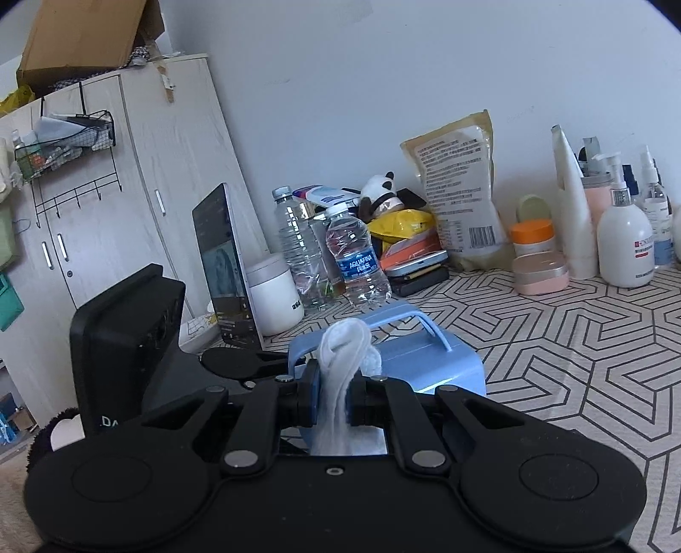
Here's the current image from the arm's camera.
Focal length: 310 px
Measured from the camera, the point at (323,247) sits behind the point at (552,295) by 236 mm.
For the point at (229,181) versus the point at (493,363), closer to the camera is the point at (493,363).
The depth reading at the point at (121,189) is 791 mm.
